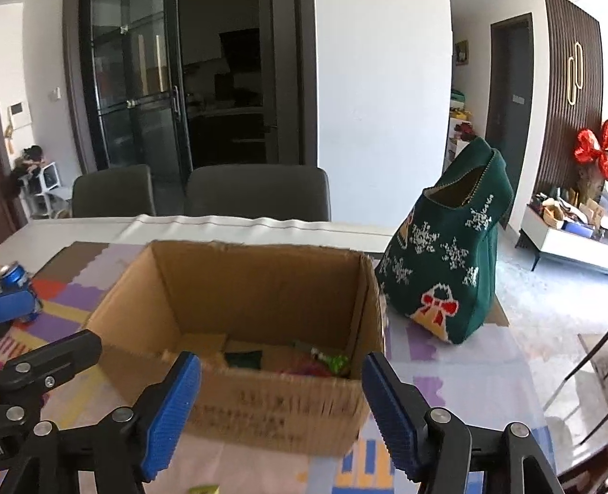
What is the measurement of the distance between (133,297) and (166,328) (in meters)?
0.084

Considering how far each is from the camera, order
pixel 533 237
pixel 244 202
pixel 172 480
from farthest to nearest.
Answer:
pixel 533 237 → pixel 244 202 → pixel 172 480

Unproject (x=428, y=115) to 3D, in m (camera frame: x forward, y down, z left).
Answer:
(1.169, -0.603, -0.566)

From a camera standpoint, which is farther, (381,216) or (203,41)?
(203,41)

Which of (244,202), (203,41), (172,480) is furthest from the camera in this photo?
(203,41)

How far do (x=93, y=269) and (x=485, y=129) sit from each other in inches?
142.94

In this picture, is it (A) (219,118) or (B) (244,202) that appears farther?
(A) (219,118)

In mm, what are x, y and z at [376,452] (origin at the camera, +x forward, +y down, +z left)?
(241, 204, -78)

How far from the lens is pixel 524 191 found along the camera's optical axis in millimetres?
1981

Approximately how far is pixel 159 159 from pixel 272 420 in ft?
5.841

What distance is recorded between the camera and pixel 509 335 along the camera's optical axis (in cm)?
36.6

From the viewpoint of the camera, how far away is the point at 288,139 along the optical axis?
4.970 ft

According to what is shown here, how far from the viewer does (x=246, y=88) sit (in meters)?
3.149

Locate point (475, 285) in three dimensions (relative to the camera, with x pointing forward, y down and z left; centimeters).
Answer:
(31.9, 4.2, -21.2)

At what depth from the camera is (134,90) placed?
4.520 ft

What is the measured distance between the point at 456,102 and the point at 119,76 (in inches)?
142.07

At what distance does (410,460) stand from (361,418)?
136mm

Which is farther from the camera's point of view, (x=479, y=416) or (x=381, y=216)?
(x=381, y=216)

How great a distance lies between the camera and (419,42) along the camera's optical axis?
0.999m

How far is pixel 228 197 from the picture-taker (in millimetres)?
719

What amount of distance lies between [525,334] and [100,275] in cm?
186.7

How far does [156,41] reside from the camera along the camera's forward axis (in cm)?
121.4

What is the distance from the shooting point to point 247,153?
331.0cm
